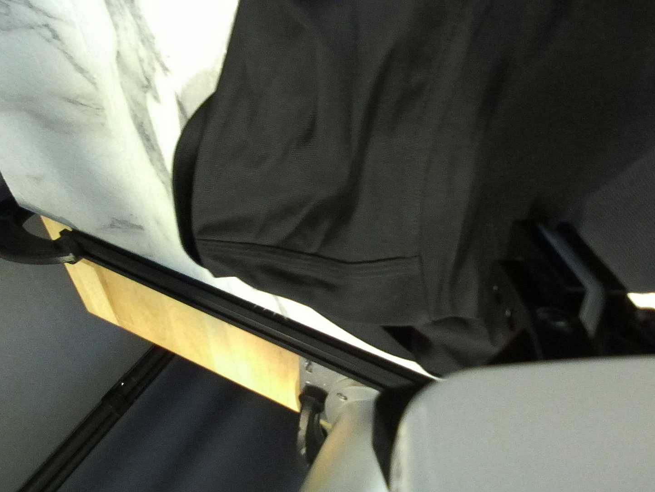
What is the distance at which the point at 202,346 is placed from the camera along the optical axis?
498 mm

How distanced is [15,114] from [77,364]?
1.276 ft

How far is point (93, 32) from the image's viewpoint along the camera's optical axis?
11.11 inches

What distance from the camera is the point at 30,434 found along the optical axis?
0.618 meters

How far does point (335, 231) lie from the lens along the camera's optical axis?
241mm

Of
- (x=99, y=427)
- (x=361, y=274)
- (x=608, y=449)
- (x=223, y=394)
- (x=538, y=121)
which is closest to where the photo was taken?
(x=608, y=449)

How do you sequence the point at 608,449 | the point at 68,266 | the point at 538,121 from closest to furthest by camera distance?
the point at 608,449, the point at 538,121, the point at 68,266

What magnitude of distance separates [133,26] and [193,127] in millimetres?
70

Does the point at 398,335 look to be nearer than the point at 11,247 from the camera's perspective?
Yes

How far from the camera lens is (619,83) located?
0.147m

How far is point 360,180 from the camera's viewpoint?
0.714ft

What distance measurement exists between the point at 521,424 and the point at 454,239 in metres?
0.137

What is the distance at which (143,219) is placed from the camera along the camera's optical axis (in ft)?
1.254

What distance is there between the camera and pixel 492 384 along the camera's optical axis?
2.88 inches

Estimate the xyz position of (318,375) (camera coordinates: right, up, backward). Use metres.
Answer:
(-0.008, -0.109, -0.413)

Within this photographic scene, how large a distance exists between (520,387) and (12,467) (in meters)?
0.730

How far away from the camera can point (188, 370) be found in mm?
782

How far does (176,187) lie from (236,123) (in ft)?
0.185

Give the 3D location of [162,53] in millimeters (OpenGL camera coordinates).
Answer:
(-89, 103, -269)

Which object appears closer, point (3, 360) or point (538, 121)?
point (538, 121)

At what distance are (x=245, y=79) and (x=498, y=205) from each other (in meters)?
0.126

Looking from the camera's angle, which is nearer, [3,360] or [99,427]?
[3,360]

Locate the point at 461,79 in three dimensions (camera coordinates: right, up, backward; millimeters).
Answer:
(48, 59, -176)
